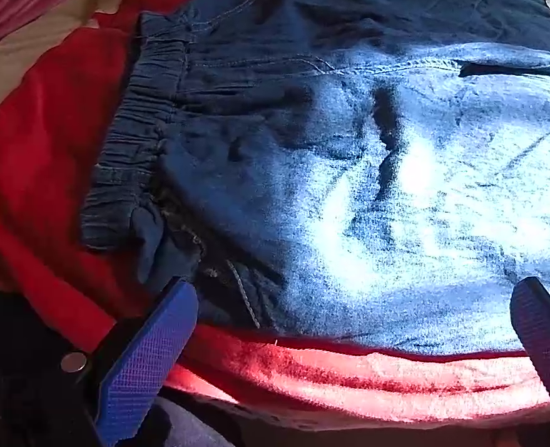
Q1. From the viewpoint of this shot, is the spot at column 467, row 64 under 0.16m away?
A1. Nope

Q2. how about the spot at column 362, row 315, is it farther than 0.12m from the camera
A2. Yep

Q3. If I'm looking through this camera, how far away is the spot at column 30, row 234? Tell me briefly.
A3. Its depth is about 0.193m.

